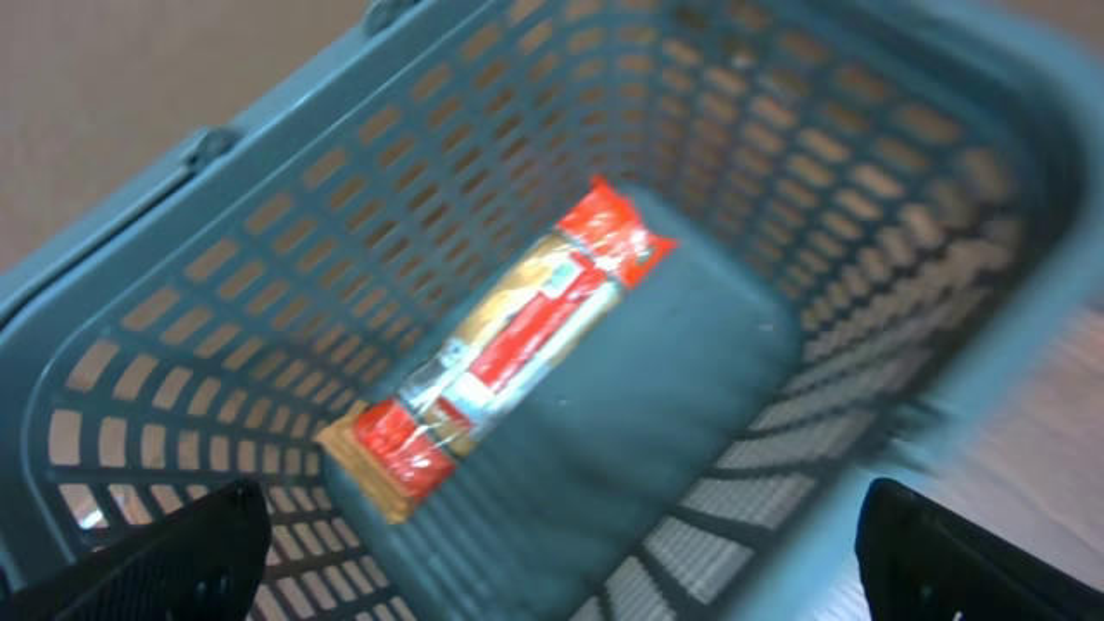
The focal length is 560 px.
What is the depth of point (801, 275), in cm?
40.9
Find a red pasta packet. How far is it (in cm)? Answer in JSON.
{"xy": [401, 442], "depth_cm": 40.9}
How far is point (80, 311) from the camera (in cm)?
24.5
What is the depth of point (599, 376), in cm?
44.8
